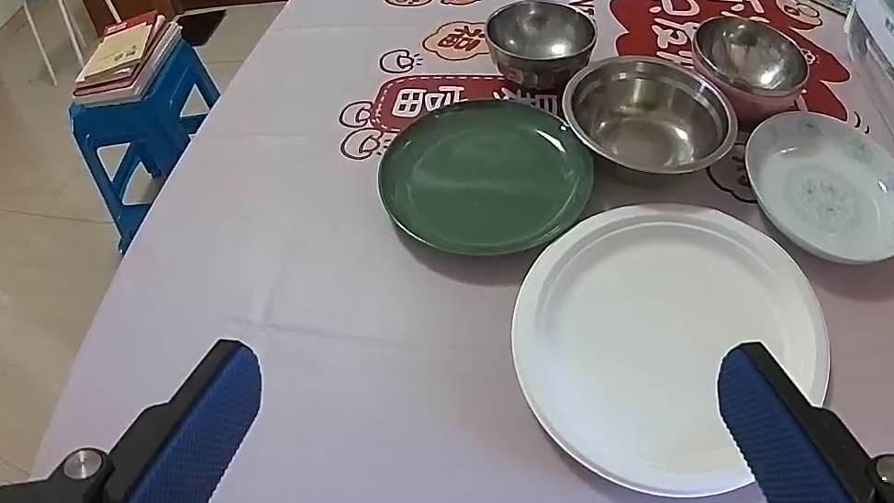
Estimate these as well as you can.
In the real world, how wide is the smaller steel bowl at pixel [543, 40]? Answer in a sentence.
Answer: A grasp on the smaller steel bowl at pixel [543, 40] requires a jaw opening of about 10.3 cm.
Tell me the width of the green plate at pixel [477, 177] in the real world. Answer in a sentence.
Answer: In reality, the green plate at pixel [477, 177] is 17.6 cm wide.
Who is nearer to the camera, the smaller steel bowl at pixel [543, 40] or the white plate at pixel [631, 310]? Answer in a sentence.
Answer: Between the smaller steel bowl at pixel [543, 40] and the white plate at pixel [631, 310], the one that comes first in depth is the white plate.
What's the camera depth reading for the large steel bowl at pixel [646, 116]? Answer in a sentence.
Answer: The estimated depth of the large steel bowl at pixel [646, 116] from the camera is 52.0 cm.
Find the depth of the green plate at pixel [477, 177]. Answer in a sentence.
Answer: The green plate at pixel [477, 177] has a depth from the camera of 47.8 cm.
